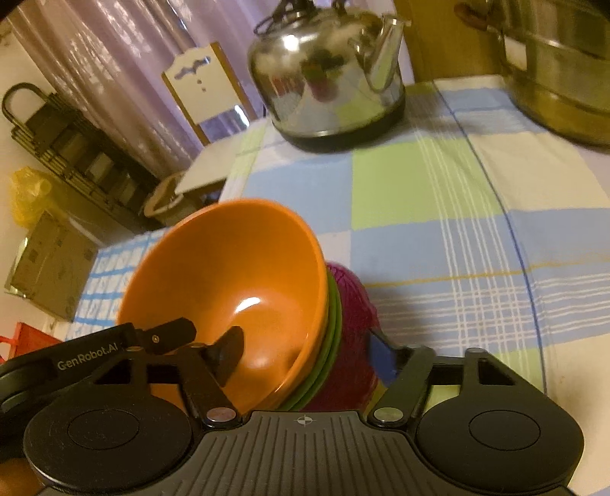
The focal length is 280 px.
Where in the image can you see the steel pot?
(553, 68)

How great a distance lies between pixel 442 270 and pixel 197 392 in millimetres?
242

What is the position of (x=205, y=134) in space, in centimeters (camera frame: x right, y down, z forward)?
(-56.1, -74.0, 144.8)

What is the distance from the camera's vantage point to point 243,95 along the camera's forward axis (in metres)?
1.211

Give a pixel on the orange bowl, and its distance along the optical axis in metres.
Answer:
[229,282], 0.197 metres

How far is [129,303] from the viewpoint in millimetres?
174

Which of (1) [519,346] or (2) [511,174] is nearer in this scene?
(1) [519,346]

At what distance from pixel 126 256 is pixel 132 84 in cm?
104.2

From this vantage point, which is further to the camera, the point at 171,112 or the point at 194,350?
the point at 171,112

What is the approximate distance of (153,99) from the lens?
50.44 inches

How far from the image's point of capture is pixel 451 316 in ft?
0.726

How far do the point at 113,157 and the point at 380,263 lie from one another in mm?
2140

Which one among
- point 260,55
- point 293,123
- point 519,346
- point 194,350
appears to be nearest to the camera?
point 194,350

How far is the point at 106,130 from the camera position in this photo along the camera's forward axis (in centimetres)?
149.5

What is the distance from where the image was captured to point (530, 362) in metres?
0.169

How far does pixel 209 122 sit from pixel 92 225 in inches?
38.15

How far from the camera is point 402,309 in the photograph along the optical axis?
0.800 feet

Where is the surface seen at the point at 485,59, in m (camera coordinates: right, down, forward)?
(0.346, -0.387, 0.349)

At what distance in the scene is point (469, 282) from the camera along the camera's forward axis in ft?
0.754
